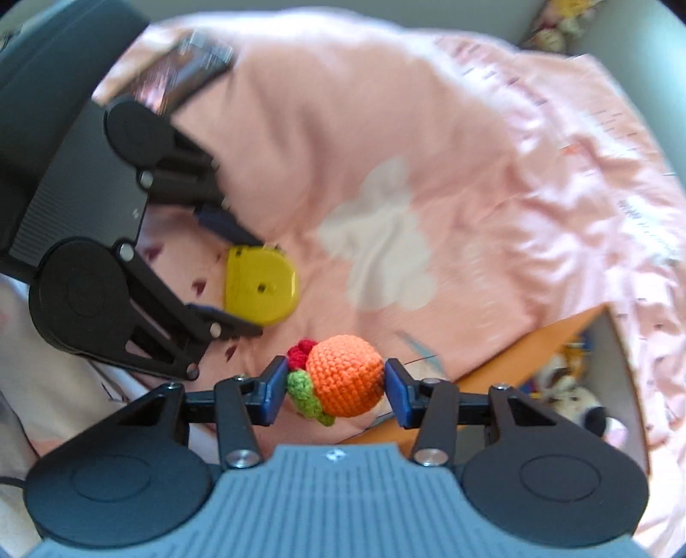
how much deeper in the frame is the crochet orange at x=345, y=376 than the spot at pixel x=80, y=337
Use a full sentence. -> The depth of the crochet orange at x=345, y=376 exceeds that of the spot at pixel x=80, y=337 by 40 millimeters.
Could you estimate how far the spot at pixel x=350, y=277 is from the camera? Use a full sentence. -> The spot at pixel x=350, y=277 is at a depth of 289 millimeters.
Not the pixel distance, the real one: how far is the spot at pixel x=171, y=407 from the crochet orange at x=345, y=376? Use a full sentence. -> The straight-line distance between the spot at pixel x=171, y=407 and the crochet orange at x=345, y=376 is 74 millimeters.
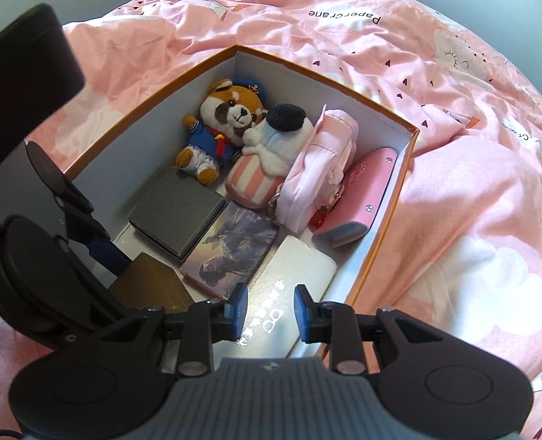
Could you estimate how far the spot at pixel x=131, y=286 is from the camera? Use a full sentence. -> The spot at pixel x=131, y=286 is at a depth of 179 millimeters.
Not the pixel distance, the real one: how far is the white case at x=295, y=272 from the dark grey case at x=176, y=214? Use a full sentence. -> The straight-line distance between the white case at x=295, y=272 and the dark grey case at x=176, y=214 is 123 millimeters.
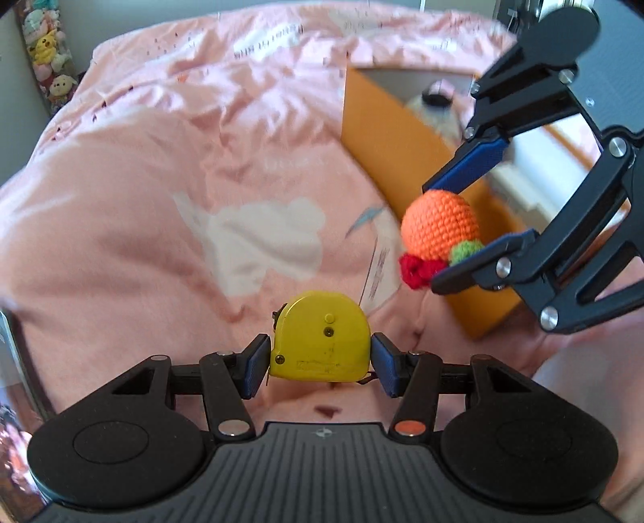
Could you estimate how far the pink quilt at x=141, y=225 is from the camera? Use a full sentence. -> The pink quilt at x=141, y=225 is at a depth of 161 millimeters.
Not the pixel distance, the real one: how far is the yellow tape measure at x=322, y=338 from the pink quilt at x=141, y=225? Use a full sentence. -> The straight-line distance between the yellow tape measure at x=322, y=338 and the pink quilt at x=141, y=225 is 129 millimeters.
